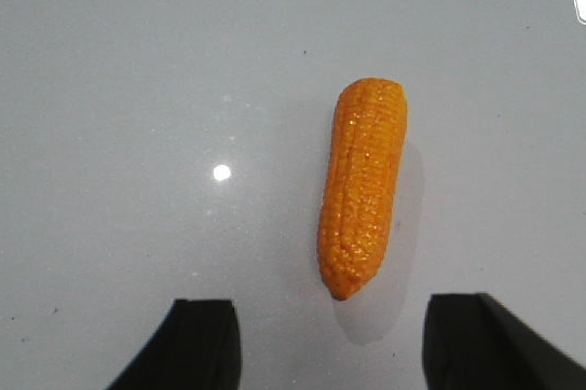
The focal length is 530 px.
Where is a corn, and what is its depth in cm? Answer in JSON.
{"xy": [369, 128], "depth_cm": 29.4}
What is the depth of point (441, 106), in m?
0.354
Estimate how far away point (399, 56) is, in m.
0.377
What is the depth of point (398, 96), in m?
0.309
